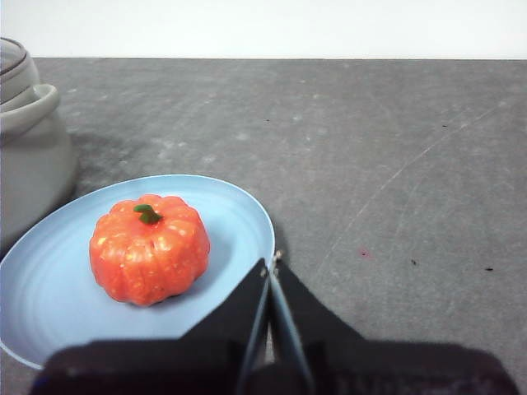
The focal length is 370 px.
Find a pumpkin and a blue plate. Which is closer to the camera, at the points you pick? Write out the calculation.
Pumpkin: pixel (151, 244), depth ≈ 23.6 cm
Blue plate: pixel (55, 308), depth ≈ 26.4 cm
Depths: 23.6 < 26.4
Closer to the camera: pumpkin
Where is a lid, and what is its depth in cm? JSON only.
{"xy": [13, 53], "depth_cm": 32.5}
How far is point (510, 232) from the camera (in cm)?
30.5
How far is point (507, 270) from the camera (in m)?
0.274
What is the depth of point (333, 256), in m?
0.297
